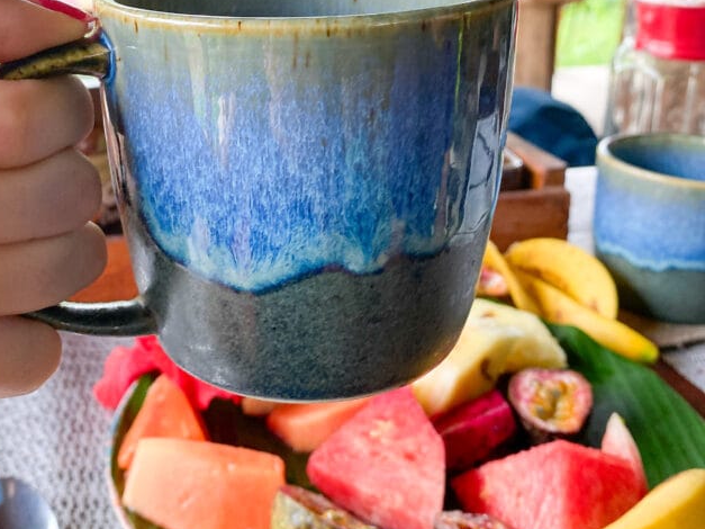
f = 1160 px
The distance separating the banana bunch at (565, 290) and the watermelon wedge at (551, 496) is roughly 20.0 cm.
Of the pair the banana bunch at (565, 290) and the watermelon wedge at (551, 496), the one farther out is the banana bunch.
